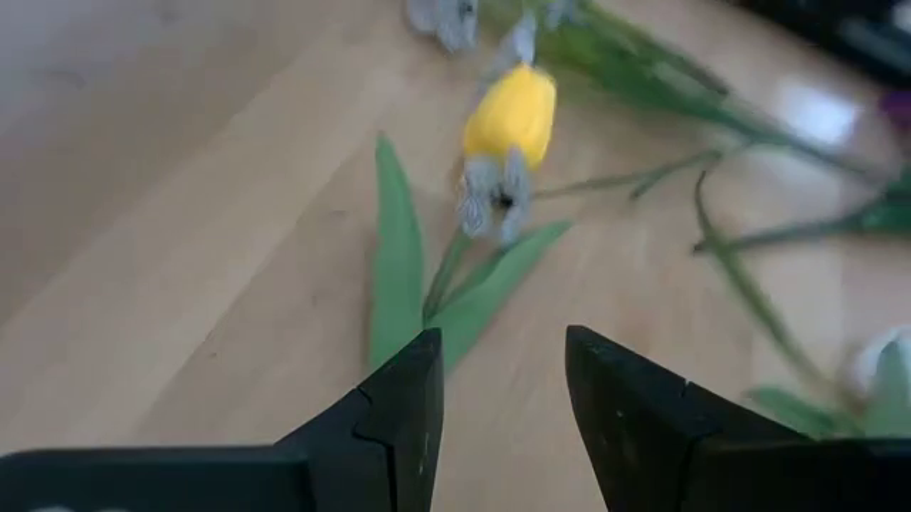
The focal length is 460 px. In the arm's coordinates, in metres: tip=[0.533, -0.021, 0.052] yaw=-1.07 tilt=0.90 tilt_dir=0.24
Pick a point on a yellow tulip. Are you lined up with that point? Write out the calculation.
Yellow tulip: at (511, 117)
Going straight down, the gripper lands at: (445, 388)
Gap right in the image ≈ 0.014 m
Gap up in the image ≈ 0.092 m
Image right, in the arm's axes = (cos(yaw), sin(yaw)) = (cos(-1.07), sin(-1.07)) = (0.480, -0.877)
Image up, in the arm's axes = (-sin(yaw), cos(yaw)) = (0.877, 0.480)
Move = gap right * image right + gap up * image up = 0.014 * (0.480, -0.877) + 0.092 * (0.877, 0.480) = (0.087, 0.032) m
New position = tip + move = (0.533, -0.021) + (0.087, 0.032) = (0.620, 0.011) m
Length of the move = sqrt(0.087^2 + 0.032^2) = 0.093 m
Lined up (within 0.02 m)? 0.093 >= 0.02, so no
